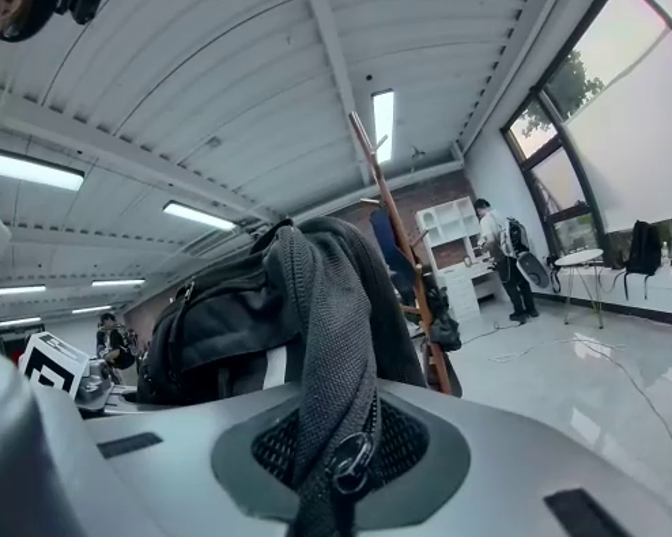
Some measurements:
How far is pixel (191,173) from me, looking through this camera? Around 2049 millimeters.
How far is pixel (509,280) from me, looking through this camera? Around 2051 millimeters.
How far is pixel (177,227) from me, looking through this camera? Around 2995 millimeters.
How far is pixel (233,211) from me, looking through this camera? Around 3263 millimeters.
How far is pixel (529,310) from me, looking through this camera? Around 1895 millimeters.
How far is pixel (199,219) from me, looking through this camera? Around 2449 millimeters.
